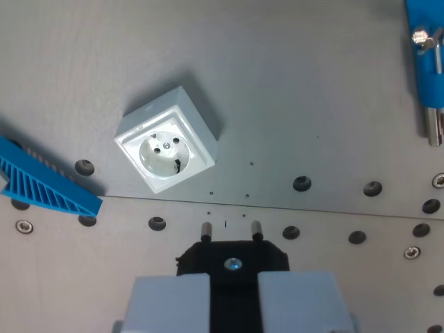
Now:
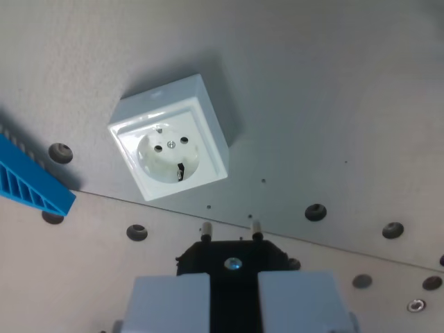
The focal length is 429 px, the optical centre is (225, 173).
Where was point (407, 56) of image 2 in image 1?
[348, 40]
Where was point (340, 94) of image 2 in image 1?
[299, 81]
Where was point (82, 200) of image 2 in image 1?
[108, 202]
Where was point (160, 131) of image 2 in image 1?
[154, 136]
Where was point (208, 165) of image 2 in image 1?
[197, 157]
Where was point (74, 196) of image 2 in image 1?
[101, 200]
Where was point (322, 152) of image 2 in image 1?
[295, 131]
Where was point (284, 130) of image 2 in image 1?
[259, 118]
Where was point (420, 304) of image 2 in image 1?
[415, 251]
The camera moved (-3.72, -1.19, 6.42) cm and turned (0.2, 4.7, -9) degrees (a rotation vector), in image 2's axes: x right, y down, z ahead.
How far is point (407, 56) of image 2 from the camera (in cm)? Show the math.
Same point in image 1: (348, 40)
Lens distortion: small
Corrected for the turn = (348, 40) rotated by (-0.2, -4.7, 9) degrees = (329, 62)
Disparity in x = 329 - 407 = -78 px
Pixels from centre = 329 - 225 = 104 px
Depth = (focal length * move right - pixels from centre * move ahead) / disparity = (429 * (-3.72) - 104 * 6.42) / (-78) = (-1595.88 - 667.68) / (-78) = -2263.56 / (-78) = 29.0 cm
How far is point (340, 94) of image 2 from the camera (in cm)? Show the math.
Same point in image 1: (299, 81)
Lens distortion: small
Corrected for the turn = (299, 81) rotated by (-0.2, -4.7, 9) degrees = (276, 93)
Disparity in x = 276 - 340 = -64 px
Pixels from centre = 276 - 225 = 51 px
Depth = (focal length * move right - pixels from centre * move ahead) / disparity = (429 * (-3.72) - 51 * 6.42) / (-64) = (-1595.88 - 327.42) / (-64) = -1923.3 / (-64) = 30.1 cm
